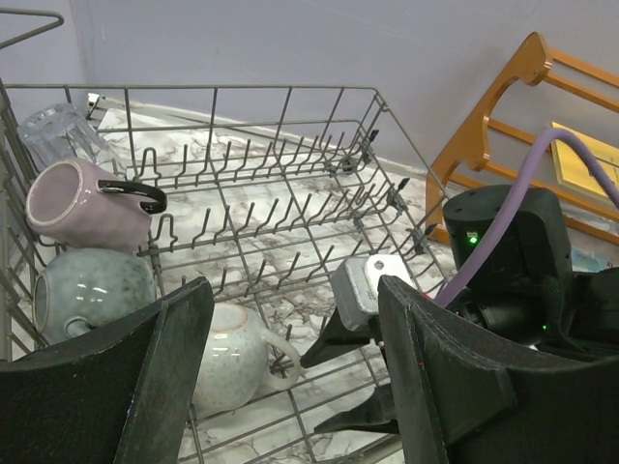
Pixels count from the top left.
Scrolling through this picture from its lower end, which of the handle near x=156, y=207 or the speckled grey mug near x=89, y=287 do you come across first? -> the speckled grey mug
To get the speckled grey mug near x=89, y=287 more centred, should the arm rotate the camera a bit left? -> yes
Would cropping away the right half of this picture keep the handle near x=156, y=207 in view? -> yes
